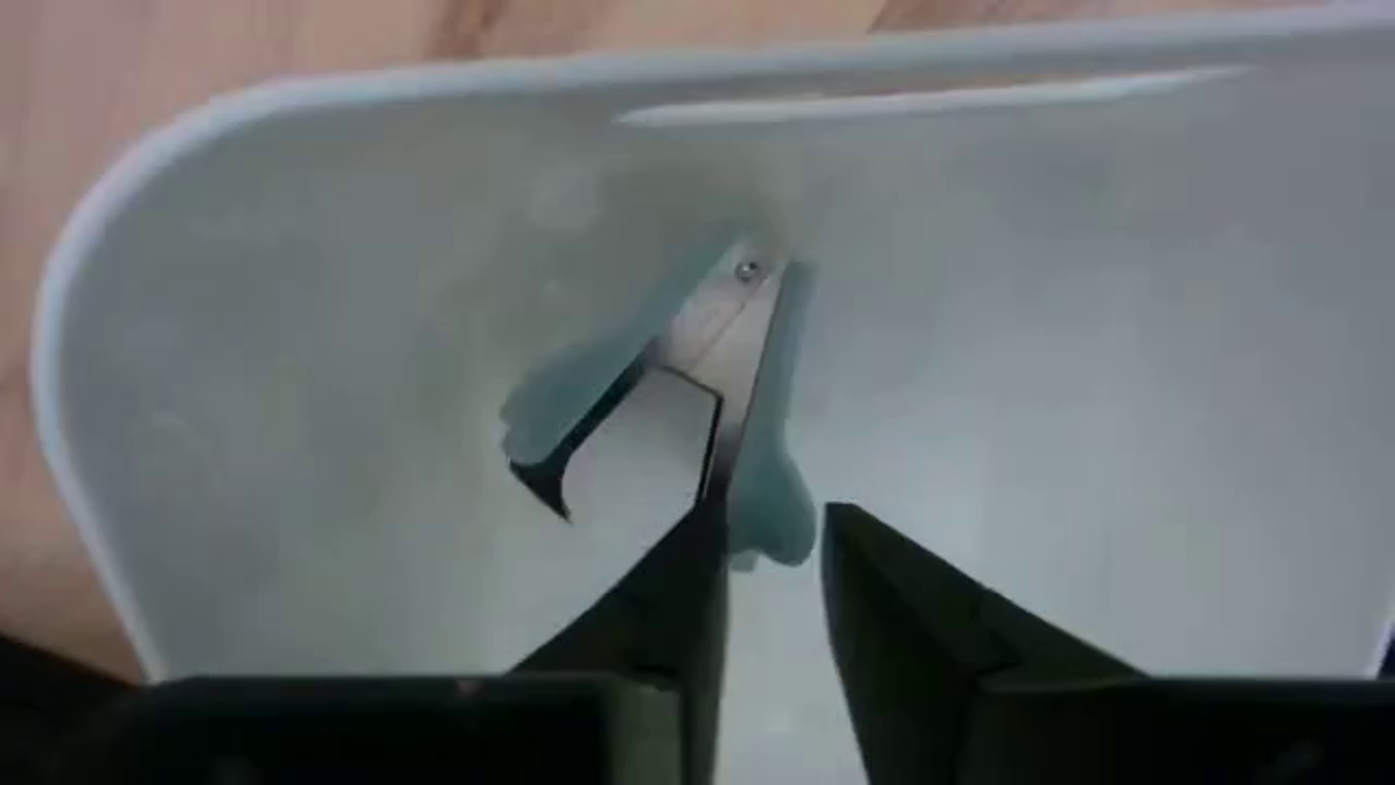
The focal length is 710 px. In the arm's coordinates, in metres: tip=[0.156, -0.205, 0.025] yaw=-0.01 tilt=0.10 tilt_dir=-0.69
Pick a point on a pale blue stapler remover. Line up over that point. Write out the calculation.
Pale blue stapler remover: pixel (770, 428)
Where the gripper would land: (755, 476)
Error right in the image ≈ 0.004 m
Error up in the image ≈ 0.003 m
Image right, in the arm's axes = (cos(yaw), sin(yaw)) = (cos(-0.01), sin(-0.01)) = (1.000, -0.010)
Image up, in the arm's axes = (-sin(yaw), cos(yaw)) = (0.010, 1.000)
Move = error right · image right + error up · image up = 0.004 · (1.000, -0.010) + 0.003 · (0.010, 1.000) = (0.004, 0.003) m
New position = tip + move = (0.156, -0.205) + (0.004, 0.003) = (0.160, -0.202) m
Length of the move = √(0.004² + 0.003²) = 0.005 m
Lined up before the move (within 0.02 m)? 0.005 < 0.02, so yes
